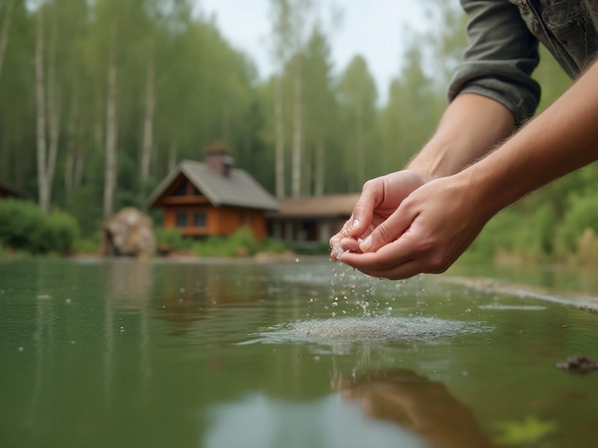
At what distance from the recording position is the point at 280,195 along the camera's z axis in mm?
28657

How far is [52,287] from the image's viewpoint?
12.1ft

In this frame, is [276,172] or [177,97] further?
[276,172]

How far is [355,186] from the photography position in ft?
137

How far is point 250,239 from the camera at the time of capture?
2192cm

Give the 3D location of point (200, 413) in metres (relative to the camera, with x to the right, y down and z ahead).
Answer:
(-0.15, 0.29, 0.83)

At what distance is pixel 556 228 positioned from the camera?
14689 mm

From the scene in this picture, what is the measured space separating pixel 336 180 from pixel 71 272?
3680 cm

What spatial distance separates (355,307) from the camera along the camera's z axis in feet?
8.68

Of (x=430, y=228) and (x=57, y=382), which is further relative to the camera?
(x=430, y=228)

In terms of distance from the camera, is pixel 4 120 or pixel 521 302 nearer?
pixel 521 302

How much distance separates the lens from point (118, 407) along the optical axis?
0.85 metres

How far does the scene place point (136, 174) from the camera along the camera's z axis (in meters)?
26.7

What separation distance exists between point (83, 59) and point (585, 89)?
27.4 meters

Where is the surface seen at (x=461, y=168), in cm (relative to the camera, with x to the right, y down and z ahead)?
(55, -19, 189)

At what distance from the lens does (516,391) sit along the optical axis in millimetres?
962

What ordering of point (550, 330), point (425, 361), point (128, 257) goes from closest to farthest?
point (425, 361) < point (550, 330) < point (128, 257)

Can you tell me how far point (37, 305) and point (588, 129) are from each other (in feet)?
7.26

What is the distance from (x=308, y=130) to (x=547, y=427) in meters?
28.2

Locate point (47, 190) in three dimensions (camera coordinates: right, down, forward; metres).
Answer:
(-10.22, -1.35, 22.18)

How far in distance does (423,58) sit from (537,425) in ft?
88.4

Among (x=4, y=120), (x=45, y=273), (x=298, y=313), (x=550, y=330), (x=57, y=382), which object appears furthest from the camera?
(x=4, y=120)

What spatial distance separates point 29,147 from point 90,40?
16177 millimetres
